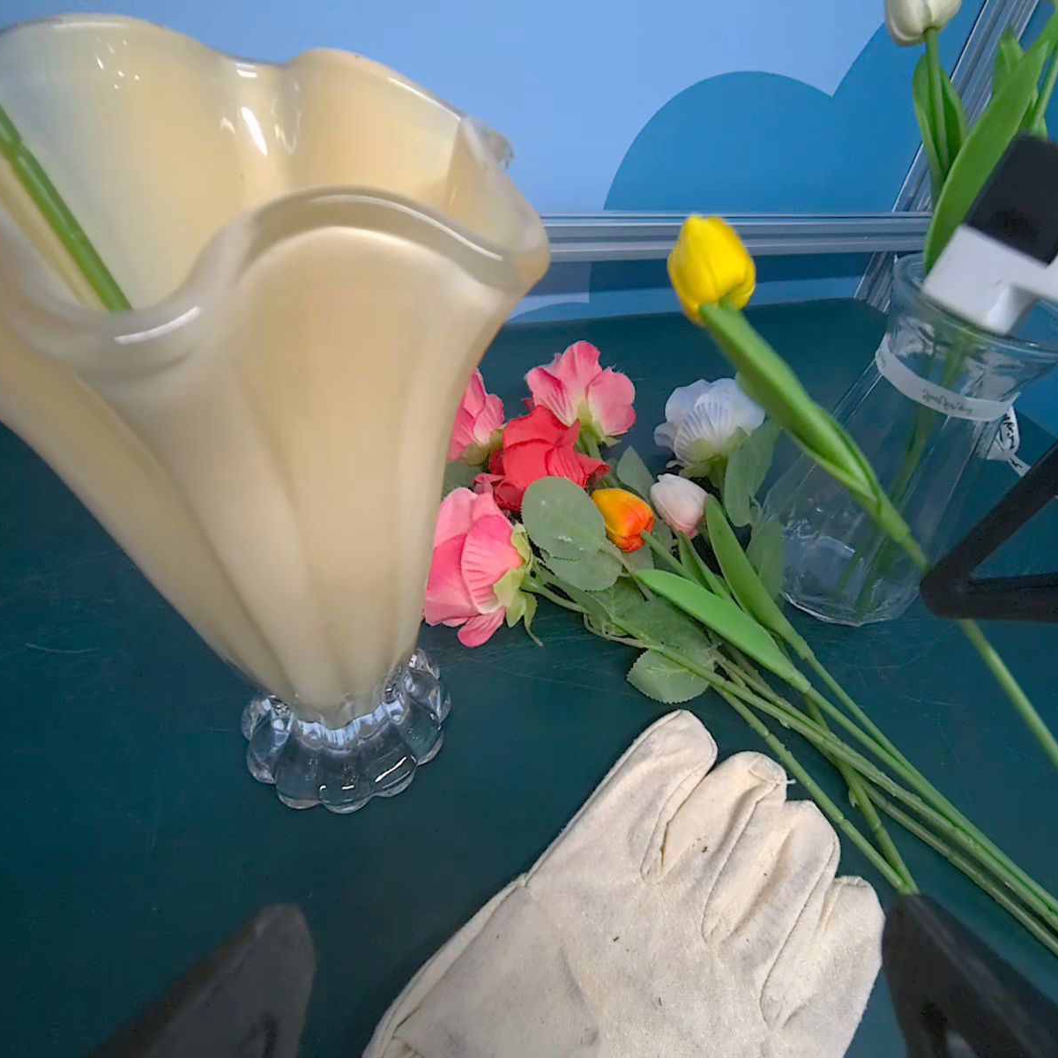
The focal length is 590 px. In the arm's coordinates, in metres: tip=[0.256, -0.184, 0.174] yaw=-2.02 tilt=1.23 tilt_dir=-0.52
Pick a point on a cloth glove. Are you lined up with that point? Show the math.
Cloth glove: pixel (682, 935)
Going straight down, the gripper lands at: (523, 1042)
Gap right in the image ≈ 0.062 m
Gap up in the image ≈ 0.034 m
Image right, in the arm's axes = (cos(yaw), sin(yaw)) = (cos(-2.02), sin(-2.02)) = (-0.434, -0.901)
Image up, in the arm's axes = (-sin(yaw), cos(yaw)) = (0.901, -0.434)
Move = gap right × image right + gap up × image up = 0.062 × (-0.434, -0.901) + 0.034 × (0.901, -0.434) = (0.004, -0.071) m
Target = tip + move = (0.256, -0.184) + (0.004, -0.071) = (0.260, -0.255) m
Length of the move = √(0.004² + (-0.071)²) = 0.071 m
Lined up (within 0.02 m)? 0.071 ≥ 0.02, so no
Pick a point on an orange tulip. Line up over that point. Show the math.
Orange tulip: pixel (629, 519)
Going straight down, the gripper lands at: (523, 1042)
Gap right in the image ≈ 0.041 m
Gap up in the image ≈ 0.228 m
Image right, in the arm's axes = (cos(yaw), sin(yaw)) = (cos(-2.02), sin(-2.02)) = (-0.434, -0.901)
Image up, in the arm's axes = (-sin(yaw), cos(yaw)) = (0.901, -0.434)
Move = gap right × image right + gap up × image up = 0.041 × (-0.434, -0.901) + 0.228 × (0.901, -0.434) = (0.188, -0.136) m
Target = tip + move = (0.256, -0.184) + (0.188, -0.136) = (0.444, -0.320) m
Length of the move = √(0.188² + (-0.136)²) = 0.232 m
Lined up before the move (within 0.02 m)? 0.232 ≥ 0.02, so no
